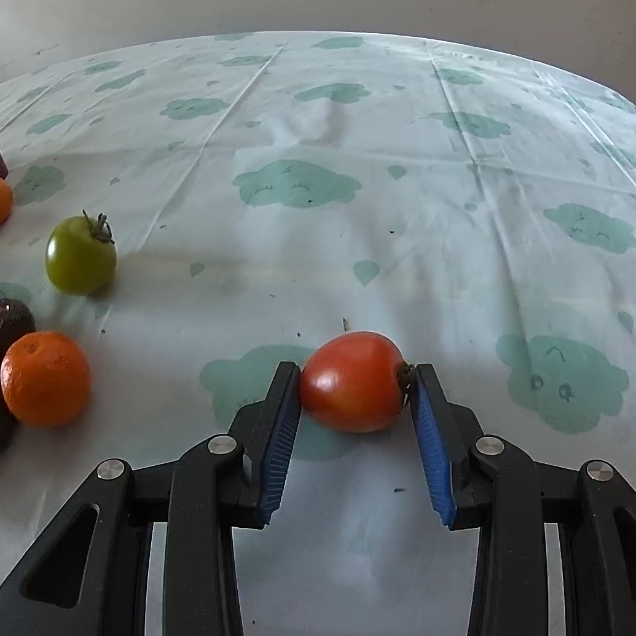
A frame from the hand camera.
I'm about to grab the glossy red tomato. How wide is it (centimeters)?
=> 3.1
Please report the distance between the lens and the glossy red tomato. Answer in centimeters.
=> 10.3
